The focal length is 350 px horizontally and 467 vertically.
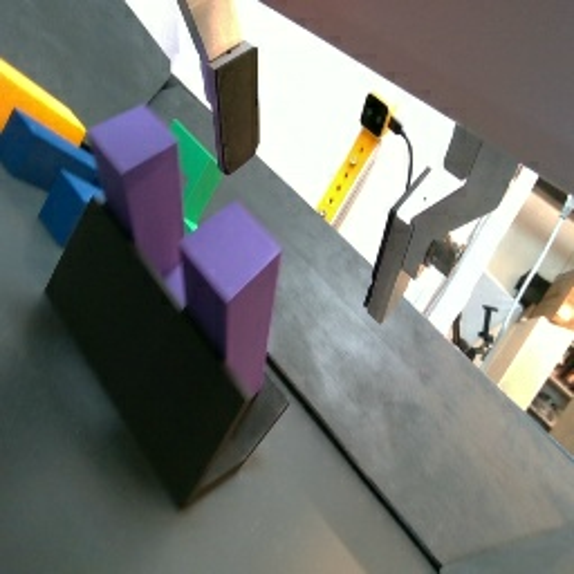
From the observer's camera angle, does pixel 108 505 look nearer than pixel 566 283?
Yes

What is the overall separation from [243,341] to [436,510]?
28.7 cm

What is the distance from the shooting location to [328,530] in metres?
0.229

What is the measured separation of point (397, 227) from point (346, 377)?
1.010 feet

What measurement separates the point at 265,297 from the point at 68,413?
0.292 feet

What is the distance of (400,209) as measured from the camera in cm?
10.1

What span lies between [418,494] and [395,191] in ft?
1.223

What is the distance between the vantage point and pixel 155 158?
163mm

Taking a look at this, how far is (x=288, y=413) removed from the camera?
1.081 feet

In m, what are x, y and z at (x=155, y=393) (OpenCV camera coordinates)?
(-0.057, 0.036, 0.160)

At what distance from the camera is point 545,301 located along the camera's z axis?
162.74 inches

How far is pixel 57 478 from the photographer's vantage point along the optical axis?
0.392ft

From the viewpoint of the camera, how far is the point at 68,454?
130 mm

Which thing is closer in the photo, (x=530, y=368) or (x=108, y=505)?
(x=108, y=505)

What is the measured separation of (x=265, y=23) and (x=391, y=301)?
63.4 centimetres

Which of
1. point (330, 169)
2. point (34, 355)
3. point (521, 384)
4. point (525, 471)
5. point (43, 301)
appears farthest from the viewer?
point (521, 384)

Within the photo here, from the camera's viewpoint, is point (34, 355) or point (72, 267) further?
point (72, 267)

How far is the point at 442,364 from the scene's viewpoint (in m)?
0.432

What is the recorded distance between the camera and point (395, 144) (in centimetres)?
59.0

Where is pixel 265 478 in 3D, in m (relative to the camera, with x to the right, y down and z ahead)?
(-0.009, 0.089, 0.220)

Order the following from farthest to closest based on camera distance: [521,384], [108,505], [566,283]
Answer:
[566,283] > [521,384] > [108,505]

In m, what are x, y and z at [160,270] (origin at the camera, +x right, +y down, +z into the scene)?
(-0.070, -0.008, 0.205)

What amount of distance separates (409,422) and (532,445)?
0.154 metres
